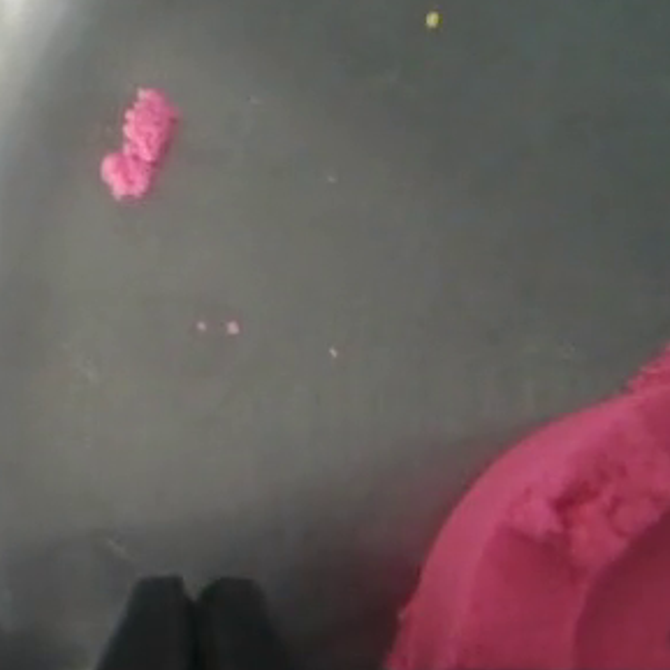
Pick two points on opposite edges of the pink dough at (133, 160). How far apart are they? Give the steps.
Actual size ≈ 1.6 cm
Opposite edges: (116, 196), (164, 96)
Apparent size = √((164 - 116)² + (196 - 96)²) = 111 px
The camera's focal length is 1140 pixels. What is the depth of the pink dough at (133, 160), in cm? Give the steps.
Depth = focal length × actual size / apparent size = 1140 × 1.6 / 111 = 16.4 cm
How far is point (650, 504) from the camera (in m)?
0.119
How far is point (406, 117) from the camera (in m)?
0.153
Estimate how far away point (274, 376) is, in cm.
14.6
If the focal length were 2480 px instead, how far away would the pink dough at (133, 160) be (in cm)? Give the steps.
Depth = focal length × actual size / apparent size = 2480 × 1.6 / 111 = 35.7 cm
